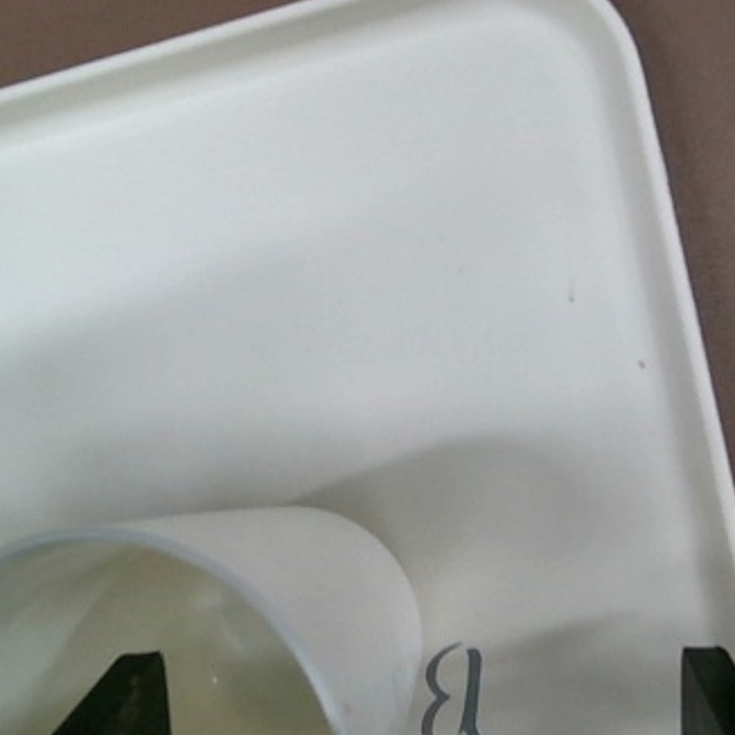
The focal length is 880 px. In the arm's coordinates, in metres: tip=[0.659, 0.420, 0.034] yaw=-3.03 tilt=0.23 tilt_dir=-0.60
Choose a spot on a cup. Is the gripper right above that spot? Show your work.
Cup: pixel (278, 612)
Where the gripper would land: (423, 664)
Gap right in the image ≈ -0.015 m
Gap up in the image ≈ 0.018 m
Image right, in the arm's axes = (cos(yaw), sin(yaw)) = (cos(-3.03), sin(-3.03)) = (-0.994, -0.111)
Image up, in the arm's axes = (-sin(yaw), cos(yaw)) = (0.111, -0.994)
Move = gap right × image right + gap up × image up = -0.015 × (-0.994, -0.111) + 0.018 × (0.111, -0.994) = (0.017, -0.016) m
Goal = tip + move = (0.659, 0.420) + (0.017, -0.016) = (0.676, 0.404) m
Length of the move = √(0.017² + (-0.016)²) = 0.023 m
Lined up (within 0.02 m)? 0.023 ≥ 0.02, so no
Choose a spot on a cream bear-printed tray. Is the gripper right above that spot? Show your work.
Cream bear-printed tray: pixel (337, 251)
Where the gripper would land: (423, 664)
Gap right in the image ≈ -0.027 m
Gap up in the image ≈ 0.084 m
Image right, in the arm's axes = (cos(yaw), sin(yaw)) = (cos(-3.03), sin(-3.03)) = (-0.994, -0.111)
Image up, in the arm's axes = (-sin(yaw), cos(yaw)) = (0.111, -0.994)
Move = gap right × image right + gap up × image up = -0.027 × (-0.994, -0.111) + 0.084 × (0.111, -0.994) = (0.036, -0.080) m
Goal = tip + move = (0.659, 0.420) + (0.036, -0.080) = (0.695, 0.340) m
Length of the move = √(0.036² + (-0.080)²) = 0.088 m
Lined up (within 0.02 m)? 0.088 ≥ 0.02, so no
